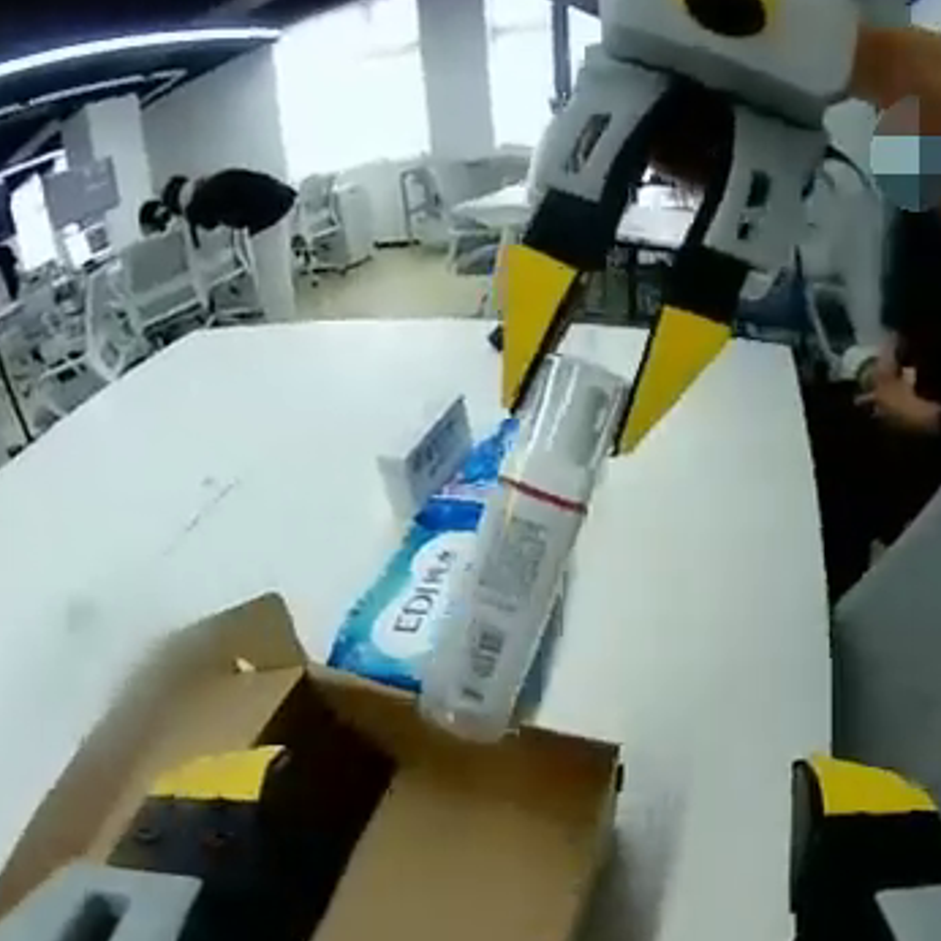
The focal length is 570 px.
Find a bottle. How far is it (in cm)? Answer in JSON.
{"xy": [520, 542], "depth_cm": 16.1}
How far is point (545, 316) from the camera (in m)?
0.163
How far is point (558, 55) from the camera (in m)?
0.858
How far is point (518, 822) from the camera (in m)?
0.267
